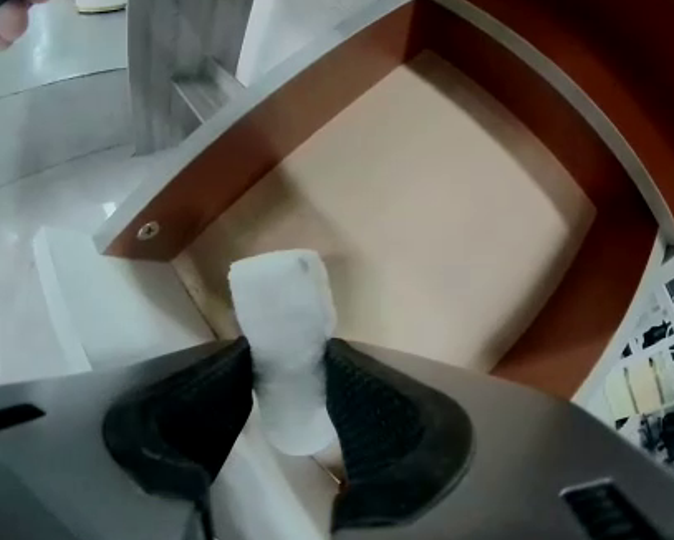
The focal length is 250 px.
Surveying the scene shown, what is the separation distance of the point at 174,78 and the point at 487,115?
78.1 centimetres

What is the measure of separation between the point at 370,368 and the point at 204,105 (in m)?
0.711

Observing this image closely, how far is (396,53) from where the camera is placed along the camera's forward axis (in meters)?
0.123

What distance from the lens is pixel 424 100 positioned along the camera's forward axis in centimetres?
14.0

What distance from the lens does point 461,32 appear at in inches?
4.05

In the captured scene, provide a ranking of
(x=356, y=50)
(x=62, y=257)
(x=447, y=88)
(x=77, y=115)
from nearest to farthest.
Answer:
1. (x=62, y=257)
2. (x=356, y=50)
3. (x=447, y=88)
4. (x=77, y=115)

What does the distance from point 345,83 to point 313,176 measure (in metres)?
0.057

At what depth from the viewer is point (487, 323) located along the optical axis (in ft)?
0.464

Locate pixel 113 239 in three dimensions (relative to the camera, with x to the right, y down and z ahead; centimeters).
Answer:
(-10.0, -1.0, 8.5)

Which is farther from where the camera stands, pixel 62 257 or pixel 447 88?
pixel 447 88

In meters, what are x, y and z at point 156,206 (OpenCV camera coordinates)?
(-0.081, -0.026, 0.091)

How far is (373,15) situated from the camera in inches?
3.35

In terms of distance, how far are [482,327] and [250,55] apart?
35.55 inches

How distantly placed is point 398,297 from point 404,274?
13 mm

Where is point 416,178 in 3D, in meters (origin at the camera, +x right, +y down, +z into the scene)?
(0.049, -0.053, 0.141)

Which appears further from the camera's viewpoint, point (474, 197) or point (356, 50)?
point (474, 197)

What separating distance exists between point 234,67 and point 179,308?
84.7cm

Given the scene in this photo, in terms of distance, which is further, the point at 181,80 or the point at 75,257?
the point at 181,80

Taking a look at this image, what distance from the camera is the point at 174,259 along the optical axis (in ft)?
0.460

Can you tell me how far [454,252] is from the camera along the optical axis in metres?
0.142

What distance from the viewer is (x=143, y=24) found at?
0.288 meters

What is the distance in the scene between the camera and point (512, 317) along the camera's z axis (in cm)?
14.0

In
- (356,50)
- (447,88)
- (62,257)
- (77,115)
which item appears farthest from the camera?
(77,115)
